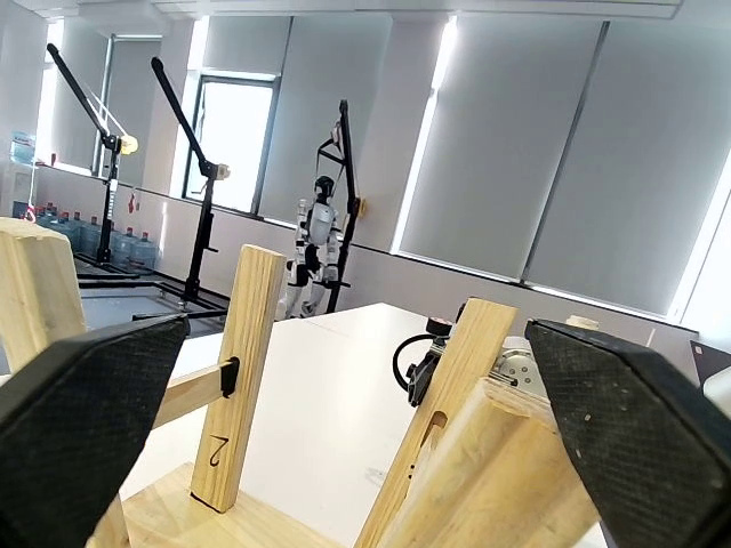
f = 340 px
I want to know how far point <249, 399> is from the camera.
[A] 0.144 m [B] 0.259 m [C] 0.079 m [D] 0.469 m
B
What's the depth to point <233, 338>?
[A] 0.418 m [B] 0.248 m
B
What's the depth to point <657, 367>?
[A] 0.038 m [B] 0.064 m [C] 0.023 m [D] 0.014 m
B
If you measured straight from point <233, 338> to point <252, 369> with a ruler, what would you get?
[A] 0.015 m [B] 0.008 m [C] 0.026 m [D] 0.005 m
C
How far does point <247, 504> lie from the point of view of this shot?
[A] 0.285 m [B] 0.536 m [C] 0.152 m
A
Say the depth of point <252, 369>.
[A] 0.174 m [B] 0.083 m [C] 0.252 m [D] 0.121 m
C
